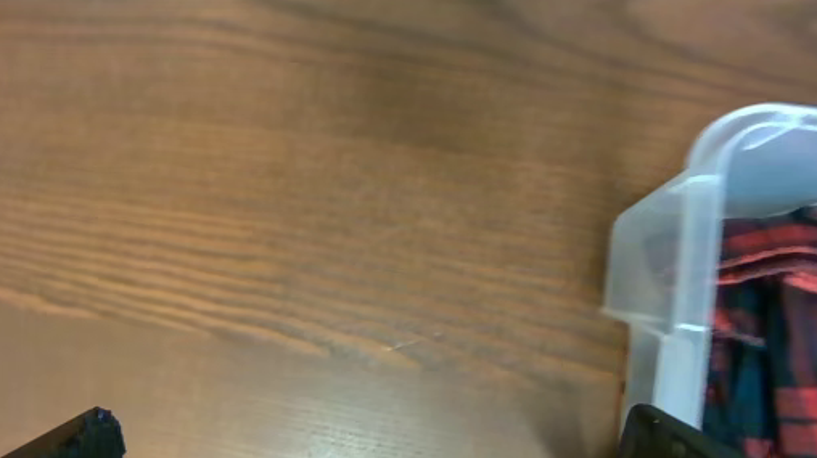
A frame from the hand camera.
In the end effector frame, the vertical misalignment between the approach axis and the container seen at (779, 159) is 10 millimetres up.
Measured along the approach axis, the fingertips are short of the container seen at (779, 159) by 144 millimetres.
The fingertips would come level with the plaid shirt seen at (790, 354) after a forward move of 118 millimetres.
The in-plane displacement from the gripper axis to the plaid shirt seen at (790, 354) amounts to 195 millimetres right and 72 millimetres down.
